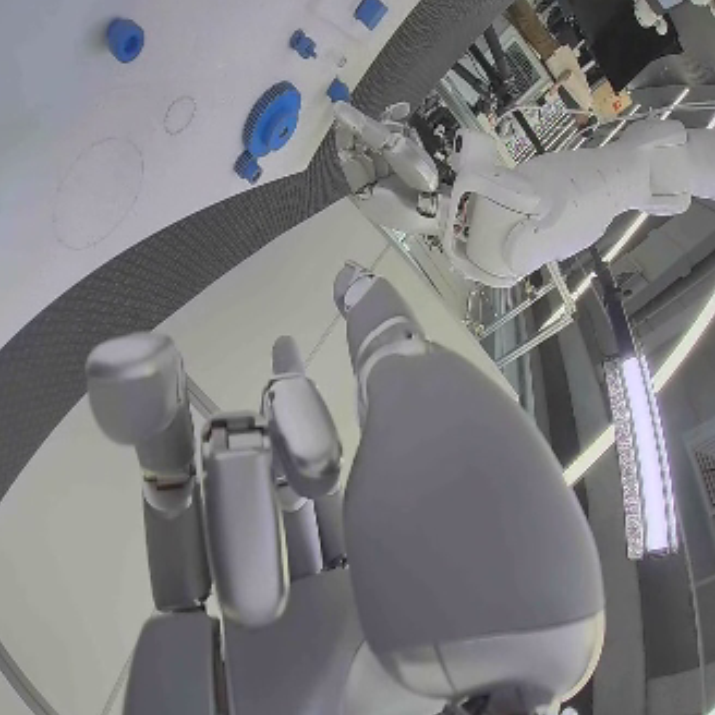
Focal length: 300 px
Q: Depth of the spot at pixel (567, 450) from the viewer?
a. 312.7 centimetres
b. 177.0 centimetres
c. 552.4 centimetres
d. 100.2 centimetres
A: b
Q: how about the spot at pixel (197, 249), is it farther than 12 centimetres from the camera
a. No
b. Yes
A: b
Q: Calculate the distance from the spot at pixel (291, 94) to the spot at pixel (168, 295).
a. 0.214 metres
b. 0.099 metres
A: a
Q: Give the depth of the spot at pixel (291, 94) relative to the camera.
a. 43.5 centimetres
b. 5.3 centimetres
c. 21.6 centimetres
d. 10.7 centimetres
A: c
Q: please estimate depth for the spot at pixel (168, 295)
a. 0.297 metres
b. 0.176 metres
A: a
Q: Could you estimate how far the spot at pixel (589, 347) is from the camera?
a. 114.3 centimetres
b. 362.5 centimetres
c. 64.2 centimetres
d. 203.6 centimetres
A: d
